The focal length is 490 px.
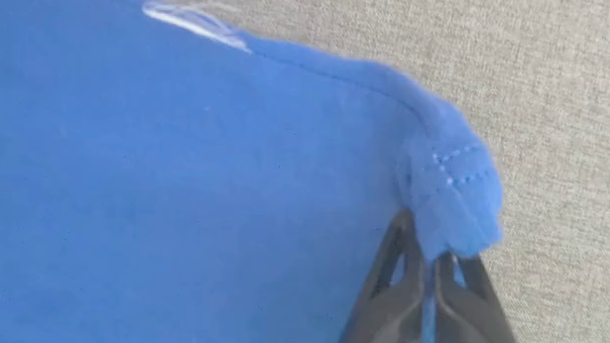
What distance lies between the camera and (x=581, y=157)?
154 millimetres

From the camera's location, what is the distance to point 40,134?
164 millimetres

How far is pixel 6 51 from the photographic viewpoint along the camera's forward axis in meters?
0.164

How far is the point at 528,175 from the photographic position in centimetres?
15.6

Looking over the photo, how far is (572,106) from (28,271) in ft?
0.602

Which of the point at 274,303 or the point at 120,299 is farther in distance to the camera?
the point at 120,299

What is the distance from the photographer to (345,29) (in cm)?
16.5

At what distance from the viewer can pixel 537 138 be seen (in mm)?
156

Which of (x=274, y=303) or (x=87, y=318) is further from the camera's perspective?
(x=87, y=318)

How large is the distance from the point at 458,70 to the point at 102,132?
11.3 cm

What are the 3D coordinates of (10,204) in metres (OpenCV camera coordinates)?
(-0.087, 0.010, 0.167)

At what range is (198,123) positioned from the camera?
0.149 meters

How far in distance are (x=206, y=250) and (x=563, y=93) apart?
128 millimetres

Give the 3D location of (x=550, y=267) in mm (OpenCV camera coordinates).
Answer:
(84, 33, 155)

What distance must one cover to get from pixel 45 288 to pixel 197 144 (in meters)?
0.068

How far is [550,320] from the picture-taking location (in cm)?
15.5

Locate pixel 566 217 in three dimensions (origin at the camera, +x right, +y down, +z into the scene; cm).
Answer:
(9.0, 1.6, 15.4)

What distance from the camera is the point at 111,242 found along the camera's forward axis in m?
0.164

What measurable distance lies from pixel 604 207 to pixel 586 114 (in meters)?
0.033

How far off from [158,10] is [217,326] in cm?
9.8

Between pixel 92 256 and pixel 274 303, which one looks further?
pixel 92 256
